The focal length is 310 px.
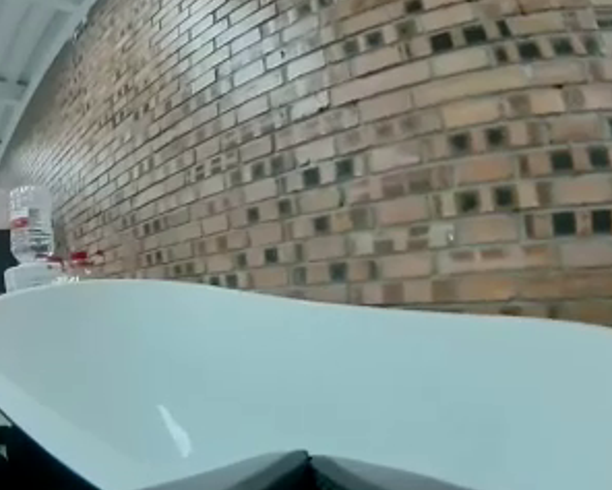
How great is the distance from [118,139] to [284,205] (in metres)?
0.995

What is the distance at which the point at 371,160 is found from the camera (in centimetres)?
70.2

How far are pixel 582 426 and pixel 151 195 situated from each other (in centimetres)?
138.5

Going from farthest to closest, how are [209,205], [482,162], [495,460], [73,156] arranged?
[73,156]
[209,205]
[482,162]
[495,460]

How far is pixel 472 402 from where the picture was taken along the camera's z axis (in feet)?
1.599

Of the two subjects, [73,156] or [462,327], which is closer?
[462,327]

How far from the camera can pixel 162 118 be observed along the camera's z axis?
1.107m

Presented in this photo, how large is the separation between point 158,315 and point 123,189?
2.367 feet

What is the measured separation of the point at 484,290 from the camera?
57.5 centimetres

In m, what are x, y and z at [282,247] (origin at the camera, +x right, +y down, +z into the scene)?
(-0.063, 0.005, 0.829)

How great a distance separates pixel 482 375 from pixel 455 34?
0.705 meters

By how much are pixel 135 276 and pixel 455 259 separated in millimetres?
1211

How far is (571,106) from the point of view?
1.599ft

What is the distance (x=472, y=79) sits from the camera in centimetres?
58.5

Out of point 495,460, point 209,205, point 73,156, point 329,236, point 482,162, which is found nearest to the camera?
point 495,460

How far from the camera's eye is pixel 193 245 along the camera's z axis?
1017 mm

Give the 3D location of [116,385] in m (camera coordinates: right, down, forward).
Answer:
(-0.492, 0.347, 0.678)

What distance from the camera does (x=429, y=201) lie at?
2.087ft

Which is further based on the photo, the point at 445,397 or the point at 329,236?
the point at 329,236

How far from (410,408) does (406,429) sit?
0.151 ft

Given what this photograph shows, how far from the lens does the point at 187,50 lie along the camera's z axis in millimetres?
1036

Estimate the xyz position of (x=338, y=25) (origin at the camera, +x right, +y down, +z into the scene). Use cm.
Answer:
(7.9, -56.3, 73.6)

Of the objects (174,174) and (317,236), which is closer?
(317,236)
